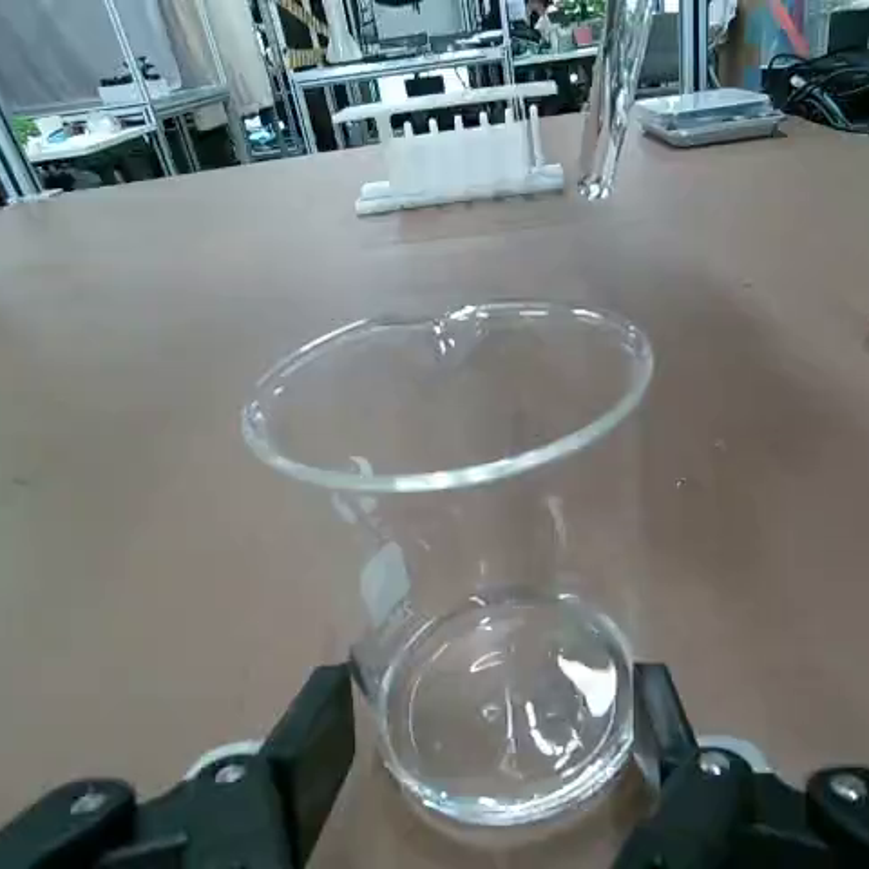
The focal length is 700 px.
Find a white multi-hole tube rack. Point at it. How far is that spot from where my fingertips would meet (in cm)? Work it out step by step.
Where the fingertips would meet: pixel (497, 683), depth ≈ 15.6 cm
White multi-hole tube rack: pixel (487, 162), depth ≈ 72.0 cm
Ahead = object depth − fingertip depth = 72.0 − 15.6 = 56.4 cm
Right of the fingertips ≈ -4.1 cm
Down from the fingertips ≈ -33.8 cm
Straight-line distance = √(ahead² + right² + down²) = √(56.4² + (-4.1)² + (-33.8)²) = 65.9 cm
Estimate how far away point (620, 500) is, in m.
0.26
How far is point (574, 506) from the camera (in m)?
0.25
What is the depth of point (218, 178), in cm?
109.8
